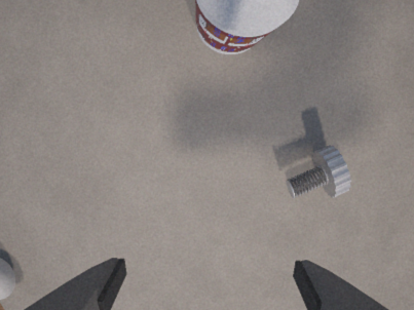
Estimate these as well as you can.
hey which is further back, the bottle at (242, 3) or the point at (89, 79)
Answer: the point at (89, 79)
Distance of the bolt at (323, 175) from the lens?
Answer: 24.1 cm
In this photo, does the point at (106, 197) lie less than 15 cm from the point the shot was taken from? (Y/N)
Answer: N
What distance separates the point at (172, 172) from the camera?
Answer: 26.8 cm
